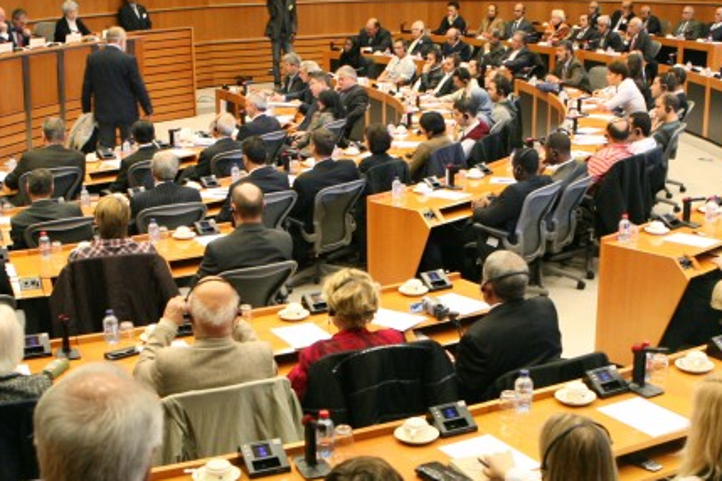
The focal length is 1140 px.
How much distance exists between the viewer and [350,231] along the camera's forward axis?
8.80 metres

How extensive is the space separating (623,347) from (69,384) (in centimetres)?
567

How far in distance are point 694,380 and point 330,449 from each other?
168 centimetres

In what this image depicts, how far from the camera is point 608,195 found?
8.82 metres

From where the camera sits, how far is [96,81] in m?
12.3

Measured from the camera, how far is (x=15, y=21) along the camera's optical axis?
578 inches

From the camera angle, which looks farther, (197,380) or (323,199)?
(323,199)

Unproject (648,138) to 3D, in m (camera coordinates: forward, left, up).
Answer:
(9.43, -2.37, 0.83)

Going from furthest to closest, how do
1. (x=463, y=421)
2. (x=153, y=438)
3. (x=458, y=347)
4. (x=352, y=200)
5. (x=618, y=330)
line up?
(x=352, y=200)
(x=618, y=330)
(x=458, y=347)
(x=463, y=421)
(x=153, y=438)

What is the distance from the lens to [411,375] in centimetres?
478

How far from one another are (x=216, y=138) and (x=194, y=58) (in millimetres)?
7501

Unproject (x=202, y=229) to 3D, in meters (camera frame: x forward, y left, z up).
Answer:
(7.76, 1.07, 0.07)

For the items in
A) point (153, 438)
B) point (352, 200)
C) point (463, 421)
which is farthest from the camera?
point (352, 200)

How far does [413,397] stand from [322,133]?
466 centimetres

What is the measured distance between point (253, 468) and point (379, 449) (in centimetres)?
51

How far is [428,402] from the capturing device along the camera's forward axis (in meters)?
4.80

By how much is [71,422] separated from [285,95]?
11.9 meters

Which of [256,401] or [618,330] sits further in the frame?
[618,330]

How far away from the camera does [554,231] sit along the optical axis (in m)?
8.44

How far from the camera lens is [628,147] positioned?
8961 mm

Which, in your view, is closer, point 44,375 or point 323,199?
point 44,375

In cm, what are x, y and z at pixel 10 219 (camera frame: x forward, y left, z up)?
(794, 241, 14)

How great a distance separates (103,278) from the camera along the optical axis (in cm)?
614
